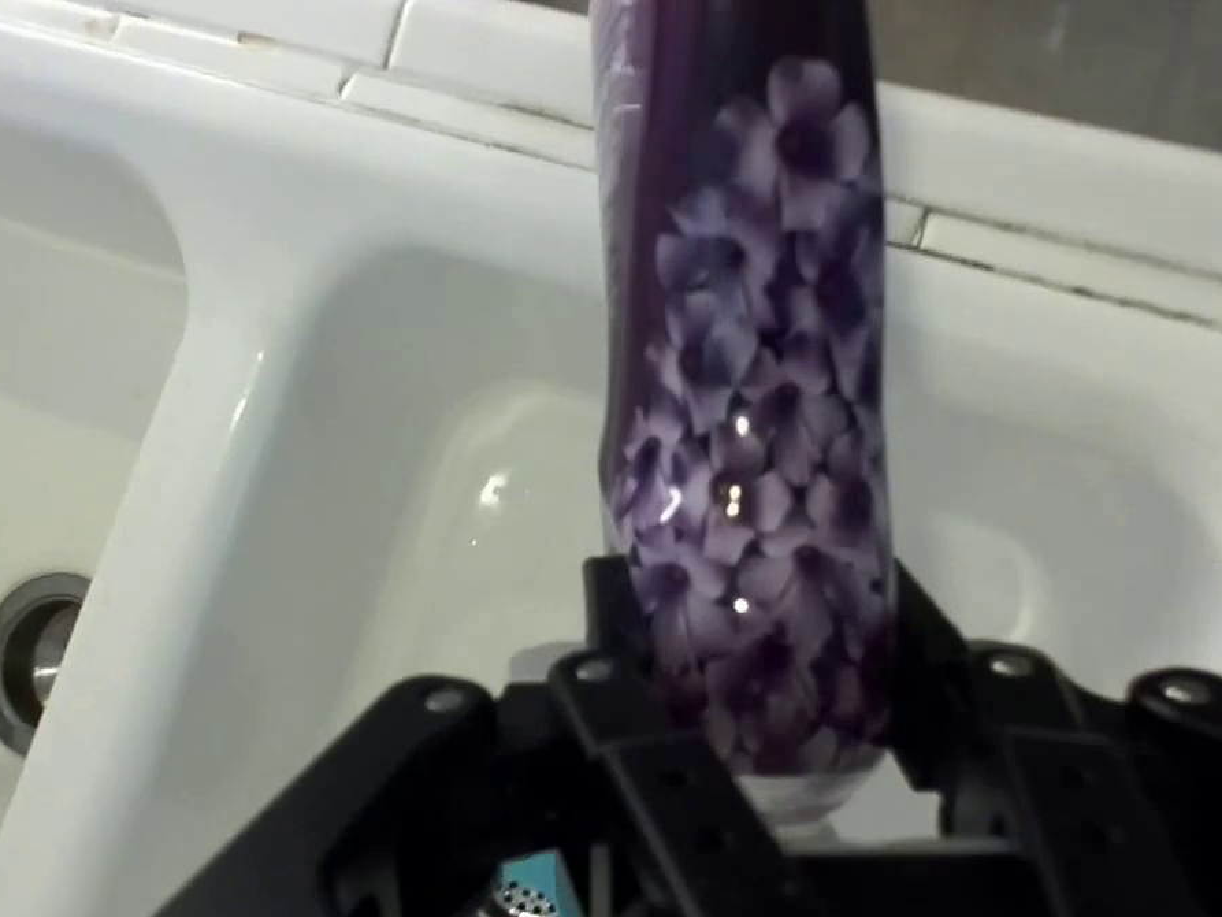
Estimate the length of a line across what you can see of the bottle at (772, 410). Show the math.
True span ≈ 4.0 cm
Edges: (606, 415), (881, 407)
Span in the image = √((881 - 606)² + (415 - 407)²) = 275 px
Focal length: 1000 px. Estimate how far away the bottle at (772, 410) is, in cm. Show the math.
Distance from the camera = focal length · true span / span in the image = 1000 · 4.0 / 275 = 14.5 cm
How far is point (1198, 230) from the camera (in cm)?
30.4
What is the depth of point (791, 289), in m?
0.142
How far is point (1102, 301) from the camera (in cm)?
31.0
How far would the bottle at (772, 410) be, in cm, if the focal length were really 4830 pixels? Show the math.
Distance from the camera = focal length · true span / span in the image = 4830 · 4.0 / 275 = 70.3 cm
